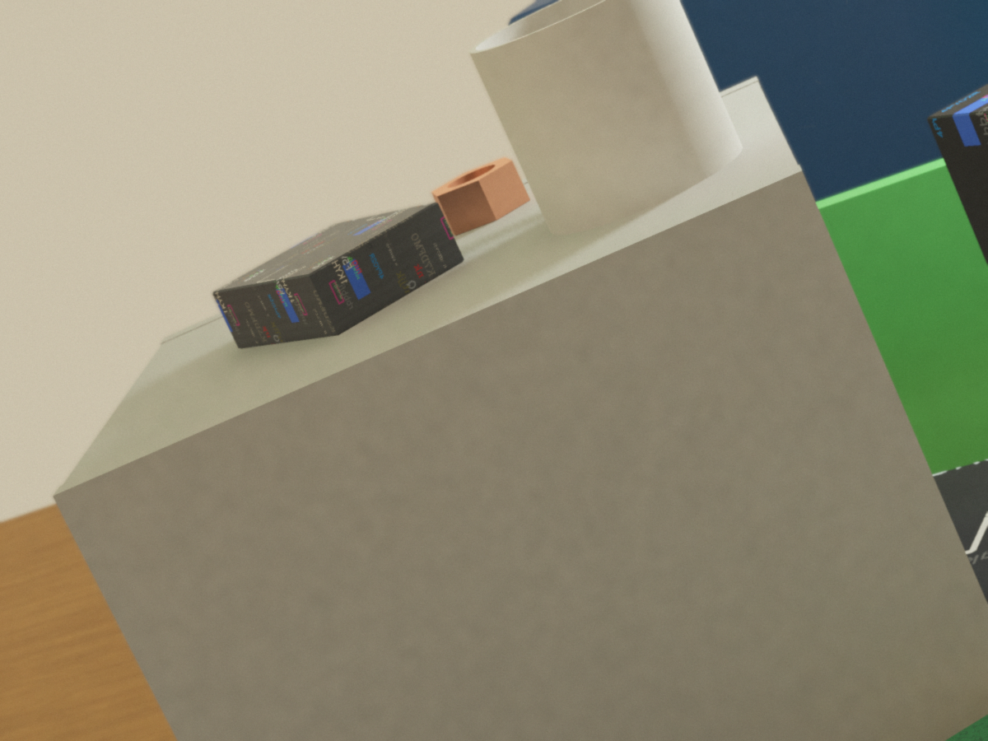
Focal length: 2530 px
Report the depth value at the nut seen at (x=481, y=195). about 114.8 cm
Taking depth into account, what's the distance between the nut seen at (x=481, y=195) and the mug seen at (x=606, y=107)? about 15.0 cm
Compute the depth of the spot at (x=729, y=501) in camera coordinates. about 98.3 cm
